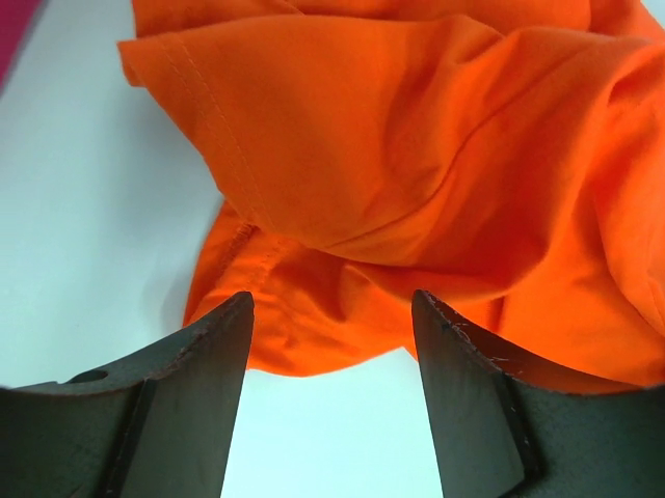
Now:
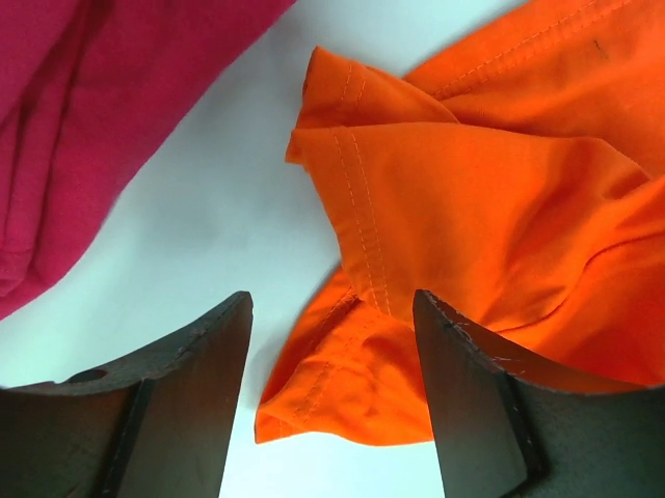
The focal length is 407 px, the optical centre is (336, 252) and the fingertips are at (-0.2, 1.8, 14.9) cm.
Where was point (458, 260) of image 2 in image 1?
[329, 161]
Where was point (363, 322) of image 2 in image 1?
[264, 251]
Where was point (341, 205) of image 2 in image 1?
[190, 119]
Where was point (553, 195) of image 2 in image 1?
[419, 77]
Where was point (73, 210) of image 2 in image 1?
out of view
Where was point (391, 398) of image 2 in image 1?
[307, 325]
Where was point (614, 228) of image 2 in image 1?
[482, 99]
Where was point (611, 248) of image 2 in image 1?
[484, 121]
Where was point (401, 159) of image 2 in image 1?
[242, 61]
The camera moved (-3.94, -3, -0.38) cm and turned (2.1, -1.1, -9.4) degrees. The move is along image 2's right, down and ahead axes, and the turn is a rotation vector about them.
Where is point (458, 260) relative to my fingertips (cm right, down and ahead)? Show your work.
In image 1: (329, 161)
Lens distortion: small
With the camera's turn undone = (329, 161) rotated by (-2.1, 1.1, 9.4) degrees = (350, 177)
Shift in x = 350 - 458 = -108 px
Pixels from centre = 350 - 336 = 14 px
Depth = (focal length · move right - pixels from centre · move ahead) / shift = (407 · (-3.94) - 14 · (-0.38)) / (-108) = (-1603.58 - (-5.32)) / (-108) = -1598.26 / (-108) = 14.8 cm
Right of the camera = (x - centre x) · depth / focal length = (458 - 336) · 14.8 / 407 = 4.4 cm
Down from the camera = (y - centre y) · depth / focal length = (260 - 252) · 14.8 / 407 = 0.3 cm
Offset = (right, down, depth) - fingertips = (4.4, 0.3, 14.8) - (-0.2, 1.8, 14.9) = (4.6, -1.5, -0.1) cm
If I closed now, would that point be between the fingertips? maybe
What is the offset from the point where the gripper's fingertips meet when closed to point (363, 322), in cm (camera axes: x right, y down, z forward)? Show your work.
In image 1: (264, 251)
Lens distortion: small
With the camera's turn undone = (264, 251) rotated by (-2.1, 1.1, 9.4) degrees = (272, 255)
Shift in x = 272 - 363 = -91 px
Pixels from centre = 272 - 336 = -64 px
Depth = (focal length · move right - pixels from centre · move ahead) / shift = (407 · (-3.94) - (-64) · (-0.38)) / (-91) = (-1603.58 - 24.32) / (-91) = -1627.9 / (-91) = 17.9 cm
Right of the camera = (x - centre x) · depth / focal length = (363 - 336) · 17.9 / 407 = 1.2 cm
Down from the camera = (y - centre y) · depth / focal length = (322 - 252) · 17.9 / 407 = 3.1 cm
Offset = (right, down, depth) - fingertips = (1.2, 3.1, 17.9) - (-0.2, 1.8, 14.9) = (1.4, 1.3, 3.0) cm
If I closed now, would that point be between the fingertips? no
